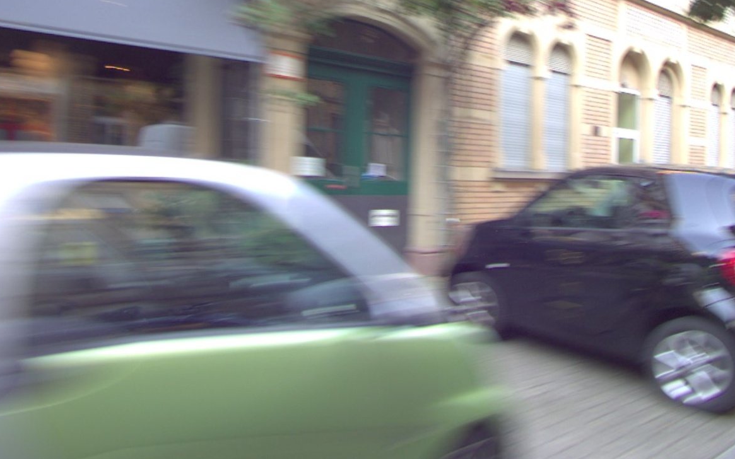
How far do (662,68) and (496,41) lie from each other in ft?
18.5

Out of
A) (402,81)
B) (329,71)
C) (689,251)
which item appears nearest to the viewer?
(689,251)

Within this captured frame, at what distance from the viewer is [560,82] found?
1046 centimetres

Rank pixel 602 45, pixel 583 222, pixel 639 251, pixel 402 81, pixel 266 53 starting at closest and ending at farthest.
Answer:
pixel 639 251
pixel 583 222
pixel 266 53
pixel 402 81
pixel 602 45

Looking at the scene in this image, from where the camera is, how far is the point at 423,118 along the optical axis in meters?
8.25

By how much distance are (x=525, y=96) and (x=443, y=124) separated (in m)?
2.27

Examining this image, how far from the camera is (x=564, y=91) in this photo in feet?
34.6

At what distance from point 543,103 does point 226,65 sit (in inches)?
222

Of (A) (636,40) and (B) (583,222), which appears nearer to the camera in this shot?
(B) (583,222)

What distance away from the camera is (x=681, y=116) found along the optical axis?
1352cm

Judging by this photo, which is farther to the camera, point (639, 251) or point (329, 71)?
point (329, 71)

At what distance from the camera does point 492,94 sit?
9.16 metres

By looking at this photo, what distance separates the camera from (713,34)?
13.7 m

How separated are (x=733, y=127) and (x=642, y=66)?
469 centimetres

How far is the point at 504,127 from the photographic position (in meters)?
9.61

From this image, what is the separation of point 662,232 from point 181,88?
4.77 m

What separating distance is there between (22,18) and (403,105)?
5.03m

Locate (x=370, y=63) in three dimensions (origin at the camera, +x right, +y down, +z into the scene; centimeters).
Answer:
(4, -200, 772)

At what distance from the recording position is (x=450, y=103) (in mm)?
8424

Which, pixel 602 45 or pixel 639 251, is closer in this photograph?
pixel 639 251

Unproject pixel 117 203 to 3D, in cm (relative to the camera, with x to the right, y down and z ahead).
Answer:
(-63, -6, 159)

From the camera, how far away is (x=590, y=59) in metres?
10.7

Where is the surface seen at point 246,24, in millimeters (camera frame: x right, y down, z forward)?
(-1150, -1873, 5845)
